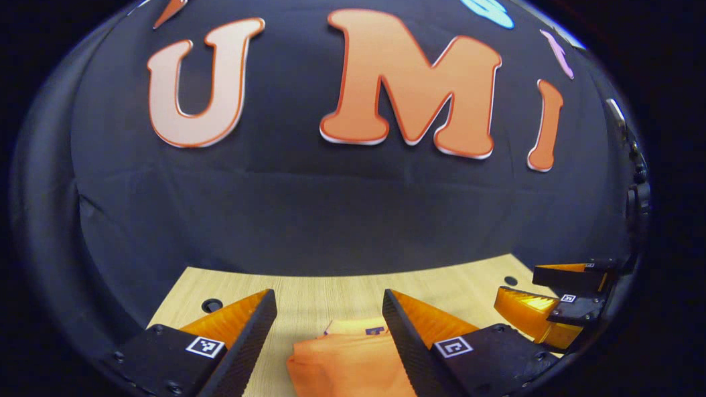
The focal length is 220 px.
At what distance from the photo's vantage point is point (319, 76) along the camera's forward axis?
30.0cm

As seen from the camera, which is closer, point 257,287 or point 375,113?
point 375,113

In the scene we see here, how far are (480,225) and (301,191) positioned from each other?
51.3 centimetres

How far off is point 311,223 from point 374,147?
8.72 inches

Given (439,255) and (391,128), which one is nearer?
(391,128)

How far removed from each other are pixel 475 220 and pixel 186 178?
737mm

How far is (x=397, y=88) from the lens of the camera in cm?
32.5

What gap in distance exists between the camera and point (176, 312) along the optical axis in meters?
0.329

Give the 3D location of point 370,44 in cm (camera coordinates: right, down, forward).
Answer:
(3.8, -28.9, 26.7)

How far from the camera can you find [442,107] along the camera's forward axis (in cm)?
35.6

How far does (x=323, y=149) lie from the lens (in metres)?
0.376

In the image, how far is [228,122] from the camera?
1.048ft

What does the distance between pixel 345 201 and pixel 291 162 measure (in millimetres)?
143

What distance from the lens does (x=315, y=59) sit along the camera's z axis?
282 millimetres

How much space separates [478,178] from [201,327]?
57.0 centimetres

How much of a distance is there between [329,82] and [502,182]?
1.682ft

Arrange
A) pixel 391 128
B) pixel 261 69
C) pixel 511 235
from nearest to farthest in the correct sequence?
pixel 261 69, pixel 391 128, pixel 511 235

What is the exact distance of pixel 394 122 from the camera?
0.367 metres

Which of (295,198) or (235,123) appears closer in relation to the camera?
(235,123)

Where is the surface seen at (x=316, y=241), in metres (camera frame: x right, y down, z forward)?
(-0.083, 0.112, 0.479)

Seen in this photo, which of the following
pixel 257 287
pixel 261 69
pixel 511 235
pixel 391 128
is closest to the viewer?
pixel 261 69

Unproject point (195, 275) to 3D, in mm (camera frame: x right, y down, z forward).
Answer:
(-481, 272, 489)

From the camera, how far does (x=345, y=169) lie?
40.3cm
